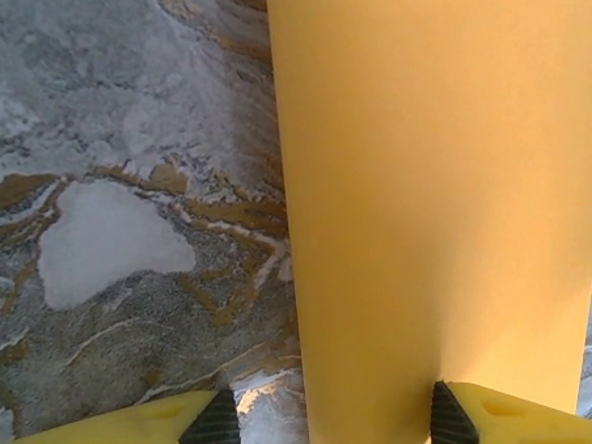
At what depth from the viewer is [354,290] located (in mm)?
83

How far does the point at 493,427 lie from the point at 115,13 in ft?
0.246

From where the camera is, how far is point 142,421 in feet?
0.245

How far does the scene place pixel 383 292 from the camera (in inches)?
3.33

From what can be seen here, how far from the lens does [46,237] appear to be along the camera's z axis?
7.2cm

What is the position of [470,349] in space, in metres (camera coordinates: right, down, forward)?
(0.035, 0.026, 0.102)

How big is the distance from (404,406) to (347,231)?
0.038 metres

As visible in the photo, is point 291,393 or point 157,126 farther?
point 291,393

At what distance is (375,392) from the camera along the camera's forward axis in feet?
0.299

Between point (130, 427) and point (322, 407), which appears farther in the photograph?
point (322, 407)

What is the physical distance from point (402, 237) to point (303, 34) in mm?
35

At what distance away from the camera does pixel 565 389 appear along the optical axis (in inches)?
5.35

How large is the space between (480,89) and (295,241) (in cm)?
3.9

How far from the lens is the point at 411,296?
8.7 centimetres

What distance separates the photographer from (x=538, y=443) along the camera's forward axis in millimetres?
67

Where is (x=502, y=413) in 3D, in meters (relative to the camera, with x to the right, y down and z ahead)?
(0.031, 0.029, 0.076)

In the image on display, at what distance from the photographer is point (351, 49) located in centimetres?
7.0

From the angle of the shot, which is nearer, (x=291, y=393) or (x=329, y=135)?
(x=329, y=135)

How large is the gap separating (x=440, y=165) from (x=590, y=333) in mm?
91

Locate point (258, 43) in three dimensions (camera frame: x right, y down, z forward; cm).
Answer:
(-0.6, -2.7, 7.7)

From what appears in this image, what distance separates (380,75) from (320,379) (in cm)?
5.4
